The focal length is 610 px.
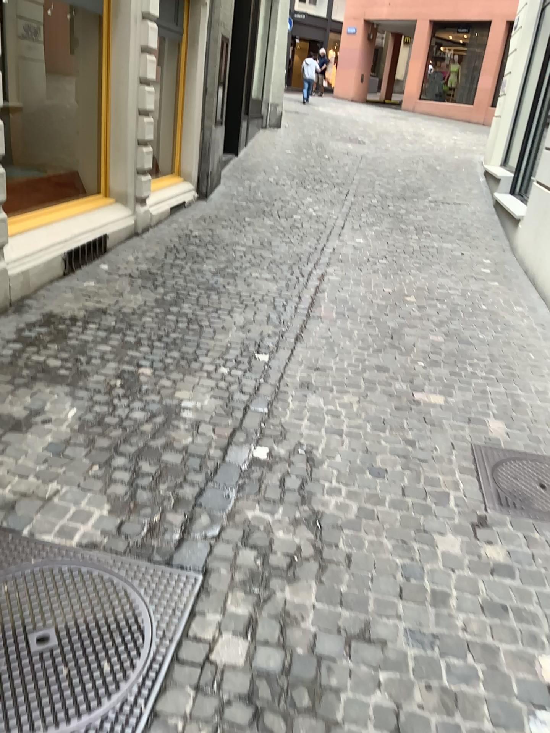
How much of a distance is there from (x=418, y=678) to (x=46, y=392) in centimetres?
234

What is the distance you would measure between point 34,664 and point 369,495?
4.84ft

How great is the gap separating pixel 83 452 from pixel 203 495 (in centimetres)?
62

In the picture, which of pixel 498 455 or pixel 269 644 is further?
pixel 498 455

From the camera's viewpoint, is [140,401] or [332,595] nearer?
[332,595]

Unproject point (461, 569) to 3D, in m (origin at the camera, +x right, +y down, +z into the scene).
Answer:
(0.71, 0.80, 2.33)

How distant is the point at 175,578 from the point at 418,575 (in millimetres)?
896

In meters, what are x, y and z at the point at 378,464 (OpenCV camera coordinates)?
(0.50, 0.51, 2.95)

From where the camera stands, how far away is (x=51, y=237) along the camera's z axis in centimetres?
490

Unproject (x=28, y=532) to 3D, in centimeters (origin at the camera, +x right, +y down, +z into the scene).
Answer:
(-92, 65, 228)

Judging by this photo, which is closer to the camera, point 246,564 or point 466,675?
point 466,675

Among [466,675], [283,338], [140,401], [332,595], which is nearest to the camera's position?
[466,675]

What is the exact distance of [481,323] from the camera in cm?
483

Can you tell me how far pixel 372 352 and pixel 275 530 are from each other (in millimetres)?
2017

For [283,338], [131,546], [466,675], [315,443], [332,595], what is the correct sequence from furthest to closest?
[283,338], [315,443], [131,546], [332,595], [466,675]

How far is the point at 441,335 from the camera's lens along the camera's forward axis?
4559 mm

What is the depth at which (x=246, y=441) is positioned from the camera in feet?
10.0

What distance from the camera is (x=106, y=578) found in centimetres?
210

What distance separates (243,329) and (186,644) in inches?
107

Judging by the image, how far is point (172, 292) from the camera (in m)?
4.83

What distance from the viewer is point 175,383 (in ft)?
11.7

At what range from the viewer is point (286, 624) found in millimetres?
2008

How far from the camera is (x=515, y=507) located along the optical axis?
2.75m
